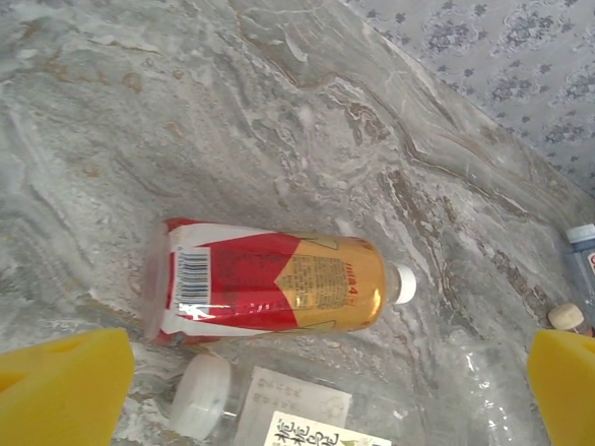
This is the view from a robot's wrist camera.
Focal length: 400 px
If the amber bottle located at (273, 289) and the brown cap located at (568, 316) traded places in a tray, with the amber bottle located at (273, 289) moving to where the brown cap located at (568, 316) is, which way in the image would the amber bottle located at (273, 289) move, left or right?
right
If a reach ended at the amber bottle located at (273, 289) instead of the brown cap located at (568, 316), which way must the arm go to fix it, left or right?
right
To stretch a string straight from the camera to one object, which needs the longer string, the amber bottle located at (273, 289) or the brown cap located at (568, 316)?
the brown cap
